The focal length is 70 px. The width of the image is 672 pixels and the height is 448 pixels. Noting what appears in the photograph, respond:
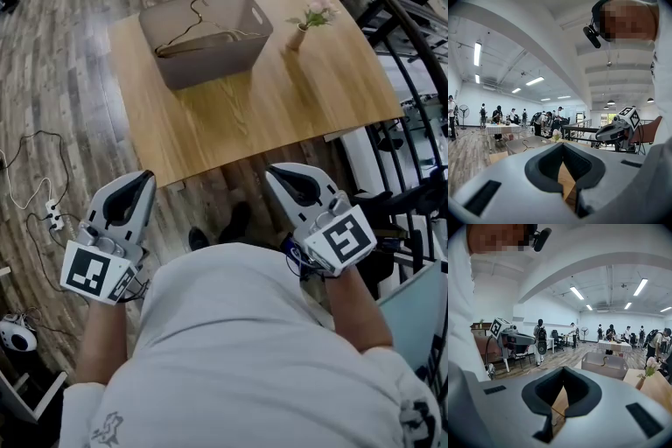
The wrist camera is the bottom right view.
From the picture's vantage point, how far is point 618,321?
4226 millimetres

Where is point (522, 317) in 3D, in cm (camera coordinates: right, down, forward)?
(-137.9, -67.7, 221.3)

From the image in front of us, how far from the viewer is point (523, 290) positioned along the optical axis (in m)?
1.606

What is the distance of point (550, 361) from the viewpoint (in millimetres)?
2382

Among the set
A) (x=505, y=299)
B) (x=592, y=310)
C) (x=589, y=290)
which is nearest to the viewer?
(x=505, y=299)

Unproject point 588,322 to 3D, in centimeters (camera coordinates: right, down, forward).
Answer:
(266.9, -126.9, 585.6)

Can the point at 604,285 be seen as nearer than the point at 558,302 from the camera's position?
Yes

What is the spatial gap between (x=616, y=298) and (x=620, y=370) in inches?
215.98

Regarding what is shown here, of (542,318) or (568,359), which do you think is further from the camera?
(542,318)

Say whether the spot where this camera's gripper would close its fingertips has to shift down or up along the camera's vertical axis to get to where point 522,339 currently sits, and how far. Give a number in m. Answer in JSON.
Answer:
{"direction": "up", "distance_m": 0.038}

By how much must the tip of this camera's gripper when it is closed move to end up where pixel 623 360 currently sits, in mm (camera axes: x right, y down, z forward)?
(572, 173, 326)

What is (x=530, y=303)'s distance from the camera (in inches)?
97.28

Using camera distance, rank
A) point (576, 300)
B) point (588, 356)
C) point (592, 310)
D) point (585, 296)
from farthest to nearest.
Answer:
point (592, 310) → point (576, 300) → point (585, 296) → point (588, 356)

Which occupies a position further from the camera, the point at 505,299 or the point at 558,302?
the point at 558,302

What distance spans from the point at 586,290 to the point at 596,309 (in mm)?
2965

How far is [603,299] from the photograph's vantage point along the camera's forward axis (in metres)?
3.652

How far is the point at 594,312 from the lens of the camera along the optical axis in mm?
5410

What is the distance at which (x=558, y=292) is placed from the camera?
320.0 centimetres

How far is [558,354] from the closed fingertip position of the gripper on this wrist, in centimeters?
313.1

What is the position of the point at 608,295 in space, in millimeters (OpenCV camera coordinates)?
(2958, -2513, 3041)

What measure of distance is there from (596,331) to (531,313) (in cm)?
534.4

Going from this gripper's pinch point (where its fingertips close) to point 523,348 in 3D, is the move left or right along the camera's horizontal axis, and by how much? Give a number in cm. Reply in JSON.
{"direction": "left", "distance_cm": 15.0}

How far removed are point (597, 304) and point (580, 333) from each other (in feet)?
9.943

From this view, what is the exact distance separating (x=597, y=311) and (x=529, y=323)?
5.273 metres

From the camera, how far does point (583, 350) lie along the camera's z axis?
3.714 meters

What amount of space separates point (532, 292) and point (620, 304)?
20.231 ft

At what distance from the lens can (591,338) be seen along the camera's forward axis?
5.805 metres
